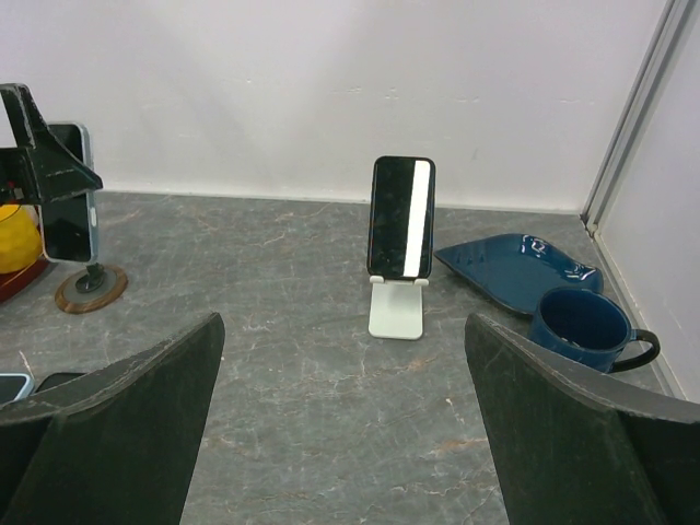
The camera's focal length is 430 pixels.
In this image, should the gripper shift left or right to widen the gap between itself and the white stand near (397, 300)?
left

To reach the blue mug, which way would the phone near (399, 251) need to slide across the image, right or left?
right

